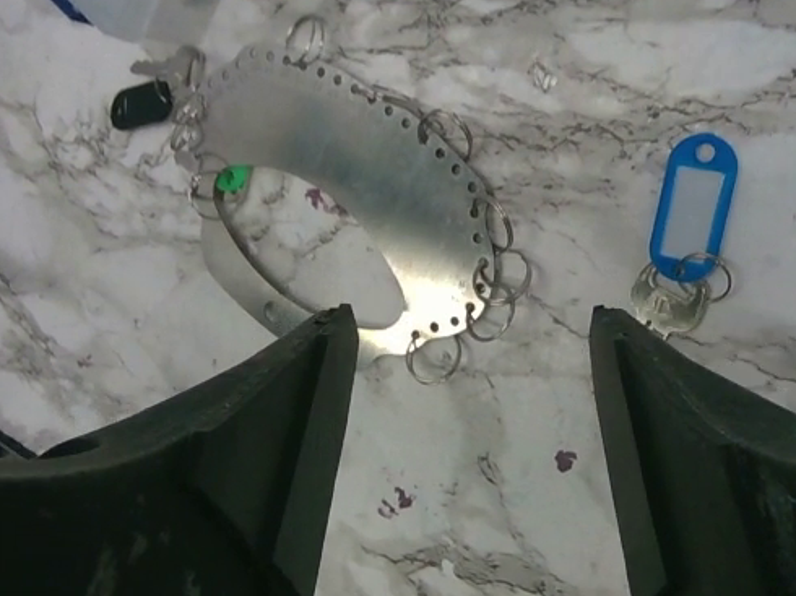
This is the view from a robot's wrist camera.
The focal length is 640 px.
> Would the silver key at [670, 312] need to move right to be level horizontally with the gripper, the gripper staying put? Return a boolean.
false
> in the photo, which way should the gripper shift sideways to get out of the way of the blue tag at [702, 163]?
left
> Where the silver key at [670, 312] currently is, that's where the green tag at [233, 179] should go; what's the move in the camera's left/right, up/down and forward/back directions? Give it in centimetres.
18.1 centimeters to the right, 5.3 centimeters down, 8.1 centimeters back
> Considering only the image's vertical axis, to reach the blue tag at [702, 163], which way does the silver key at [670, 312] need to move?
up
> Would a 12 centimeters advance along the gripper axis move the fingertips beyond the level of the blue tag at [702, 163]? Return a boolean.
true
